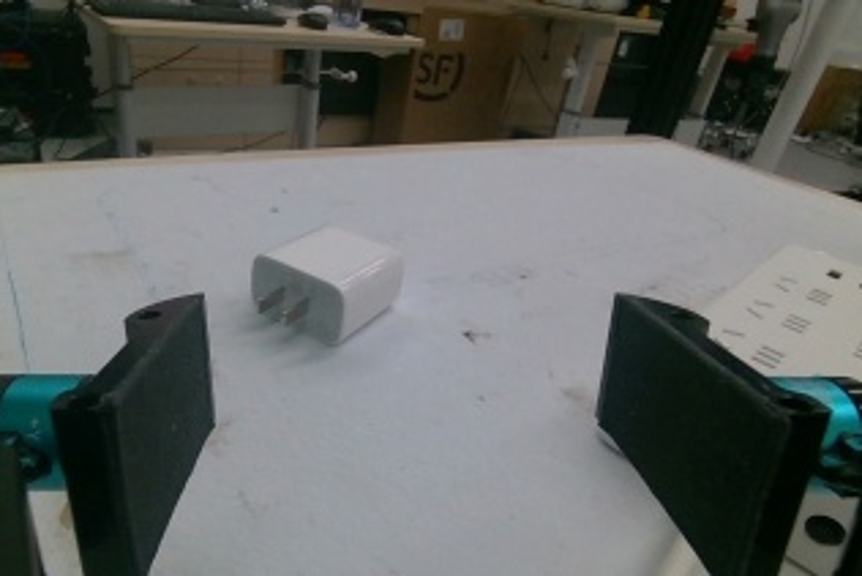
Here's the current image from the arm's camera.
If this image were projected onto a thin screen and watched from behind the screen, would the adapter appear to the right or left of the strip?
right
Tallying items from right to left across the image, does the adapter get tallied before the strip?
no
